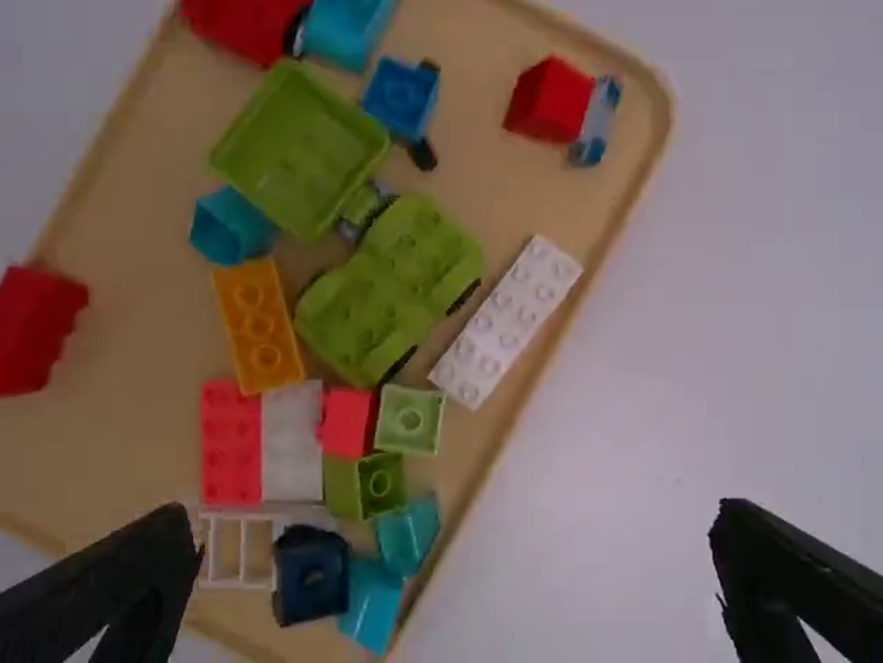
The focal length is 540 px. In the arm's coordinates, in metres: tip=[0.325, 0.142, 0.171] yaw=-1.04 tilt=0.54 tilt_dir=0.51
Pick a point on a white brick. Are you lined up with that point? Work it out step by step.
White brick: pixel (508, 321)
Going straight down, the gripper lands at: (451, 431)
Error right in the image ≈ 0.030 m
Error up in the image ≈ 0.059 m
Image right, in the arm's axes = (cos(yaw), sin(yaw)) = (cos(-1.04), sin(-1.04)) = (0.506, -0.862)
Image up, in the arm's axes = (-sin(yaw), cos(yaw)) = (0.862, 0.506)
Move = error right × image right + error up × image up = 0.030 × (0.506, -0.862) + 0.059 × (0.862, 0.506) = (0.066, 0.004) m
Target = tip + move = (0.325, 0.142) + (0.066, 0.004) = (0.391, 0.146) m
Distance to move = √(0.066² + 0.004²) = 0.066 m
Lined up (within 0.02 m)? 0.066 ≥ 0.02, so no
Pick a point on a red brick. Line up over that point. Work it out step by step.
Red brick: pixel (35, 329)
Going straight down, the gripper lands at: (451, 431)
Error right in the image ≈ -0.208 m
Error up in the image ≈ 0.054 m
Image right, in the arm's axes = (cos(yaw), sin(yaw)) = (cos(-1.04), sin(-1.04)) = (0.506, -0.862)
Image up, in the arm's axes = (-sin(yaw), cos(yaw)) = (0.862, 0.506)
Move = error right × image right + error up × image up = -0.208 × (0.506, -0.862) + 0.054 × (0.862, 0.506) = (-0.059, 0.207) m
Target = tip + move = (0.325, 0.142) + (-0.059, 0.207) = (0.266, 0.349) m
Distance to move = √((-0.059)² + 0.207²) = 0.215 m
Lined up before moving (within 0.02 m)? 0.215 ≥ 0.02, so no
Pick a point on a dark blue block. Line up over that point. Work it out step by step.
Dark blue block: pixel (311, 575)
Going straight down, the gripper lands at: (451, 431)
Error right in the image ≈ -0.065 m
Error up in the image ≈ -0.061 m
Image right, in the arm's axes = (cos(yaw), sin(yaw)) = (cos(-1.04), sin(-1.04)) = (0.506, -0.862)
Image up, in the arm's axes = (-sin(yaw), cos(yaw)) = (0.862, 0.506)
Move = error right × image right + error up × image up = -0.065 × (0.506, -0.862) + (-0.061) × (0.862, 0.506) = (-0.085, 0.025) m
Target = tip + move = (0.325, 0.142) + (-0.085, 0.025) = (0.240, 0.167) m
Distance to move = √((-0.085)² + 0.025²) = 0.089 m
Lined up before moving (within 0.02 m)? 0.089 ≥ 0.02, so no
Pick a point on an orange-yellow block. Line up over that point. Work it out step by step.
Orange-yellow block: pixel (257, 323)
Going straight down, the gripper lands at: (451, 431)
Error right in the image ≈ -0.098 m
Error up in the image ≈ 0.056 m
Image right, in the arm's axes = (cos(yaw), sin(yaw)) = (cos(-1.04), sin(-1.04)) = (0.506, -0.862)
Image up, in the arm's axes = (-sin(yaw), cos(yaw)) = (0.862, 0.506)
Move = error right × image right + error up × image up = -0.098 × (0.506, -0.862) + 0.056 × (0.862, 0.506) = (-0.001, 0.113) m
Target = tip + move = (0.325, 0.142) + (-0.001, 0.113) = (0.324, 0.255) m
Distance to move = √((-0.001)² + 0.113²) = 0.113 m
Lined up before moving (within 0.02 m)? 0.113 ≥ 0.02, so no
